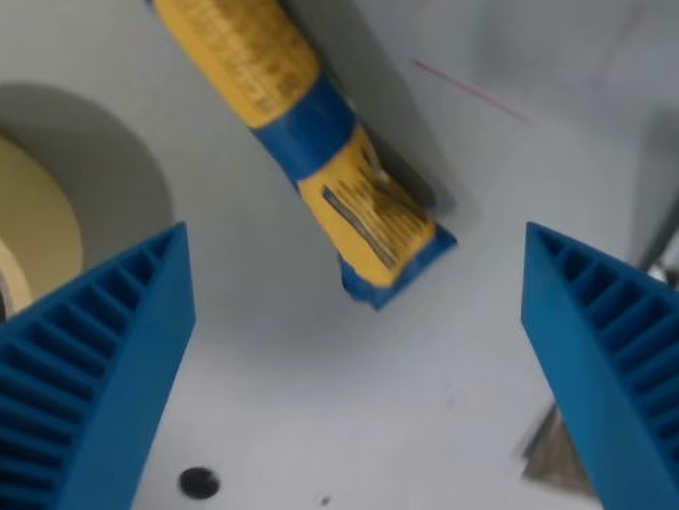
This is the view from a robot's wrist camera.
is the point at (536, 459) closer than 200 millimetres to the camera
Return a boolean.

false

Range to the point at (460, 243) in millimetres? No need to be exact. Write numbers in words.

three hundred twelve millimetres

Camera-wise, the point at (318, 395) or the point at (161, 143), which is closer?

the point at (161, 143)

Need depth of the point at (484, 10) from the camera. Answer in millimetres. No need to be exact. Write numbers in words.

two hundred seventy-four millimetres

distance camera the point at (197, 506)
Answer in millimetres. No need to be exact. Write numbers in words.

three hundred seventy-three millimetres

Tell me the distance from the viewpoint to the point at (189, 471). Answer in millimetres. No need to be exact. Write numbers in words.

three hundred sixty-four millimetres

